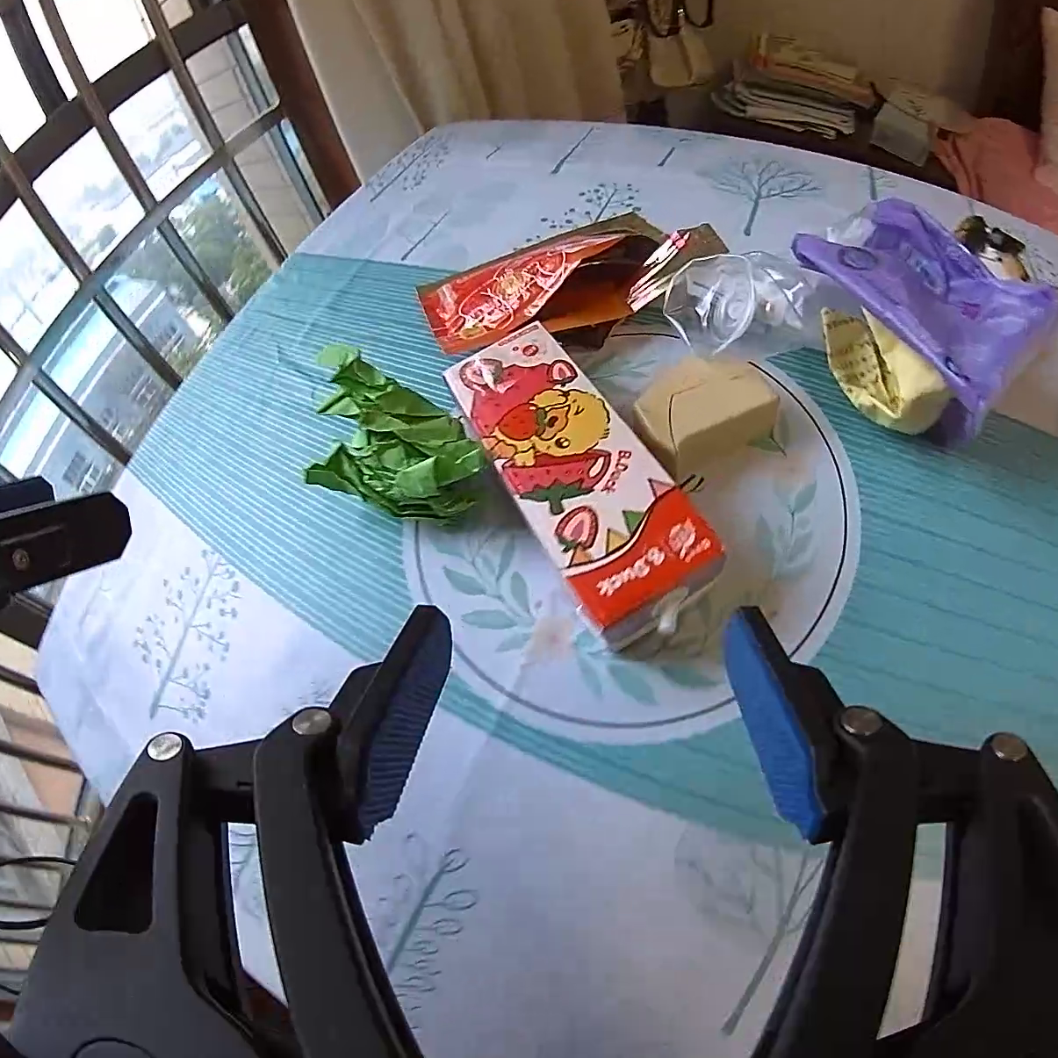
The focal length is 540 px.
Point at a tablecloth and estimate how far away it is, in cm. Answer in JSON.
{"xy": [1000, 584], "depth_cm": 17.7}
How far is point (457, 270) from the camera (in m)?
0.327
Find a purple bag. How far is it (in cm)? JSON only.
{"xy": [930, 303], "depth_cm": 18.6}
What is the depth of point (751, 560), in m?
0.202
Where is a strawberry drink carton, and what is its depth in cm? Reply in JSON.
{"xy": [579, 478], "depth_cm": 18.8}
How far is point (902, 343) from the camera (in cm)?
19.1
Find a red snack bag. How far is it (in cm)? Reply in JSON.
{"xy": [517, 294], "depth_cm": 25.9}
